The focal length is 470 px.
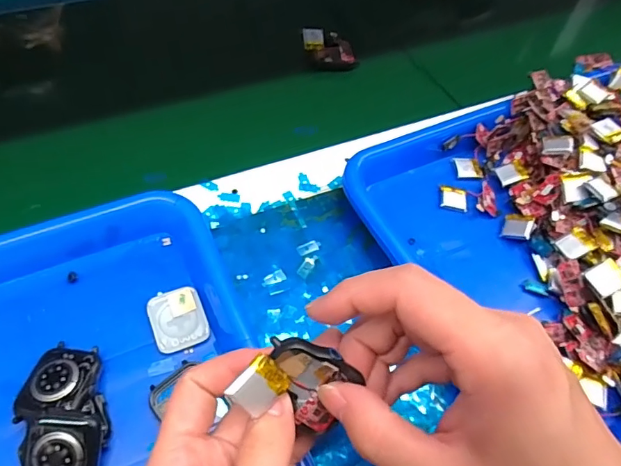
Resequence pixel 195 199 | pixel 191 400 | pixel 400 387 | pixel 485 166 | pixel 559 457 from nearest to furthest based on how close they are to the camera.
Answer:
pixel 559 457
pixel 191 400
pixel 400 387
pixel 195 199
pixel 485 166

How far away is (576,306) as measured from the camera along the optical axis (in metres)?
0.325

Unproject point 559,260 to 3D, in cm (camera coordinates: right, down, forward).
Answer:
(17.2, 1.9, 33.9)

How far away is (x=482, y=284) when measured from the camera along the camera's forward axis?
1.102 ft

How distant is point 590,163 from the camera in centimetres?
35.5

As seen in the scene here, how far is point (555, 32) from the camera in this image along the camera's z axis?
4.004 feet

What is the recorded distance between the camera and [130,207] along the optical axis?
308 millimetres

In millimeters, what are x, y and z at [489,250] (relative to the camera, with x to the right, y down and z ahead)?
(130, 12, 353)

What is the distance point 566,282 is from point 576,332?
3.3cm

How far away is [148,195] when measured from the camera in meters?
0.314

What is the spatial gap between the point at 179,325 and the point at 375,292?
160mm

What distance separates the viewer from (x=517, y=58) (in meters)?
1.362

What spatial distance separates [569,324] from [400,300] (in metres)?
0.199

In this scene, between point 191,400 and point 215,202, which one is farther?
point 215,202

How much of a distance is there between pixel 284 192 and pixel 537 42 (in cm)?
120.5

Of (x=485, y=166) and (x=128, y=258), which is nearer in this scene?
(x=128, y=258)

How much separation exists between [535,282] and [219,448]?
249mm

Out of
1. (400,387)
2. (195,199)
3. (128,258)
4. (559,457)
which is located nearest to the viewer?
(559,457)

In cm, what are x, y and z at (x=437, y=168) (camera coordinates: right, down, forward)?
(10.3, -5.2, 39.1)

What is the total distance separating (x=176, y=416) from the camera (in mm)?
190

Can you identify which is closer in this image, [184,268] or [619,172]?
[184,268]

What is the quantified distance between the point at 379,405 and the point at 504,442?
0.151 ft

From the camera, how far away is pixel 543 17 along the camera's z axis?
4.075ft
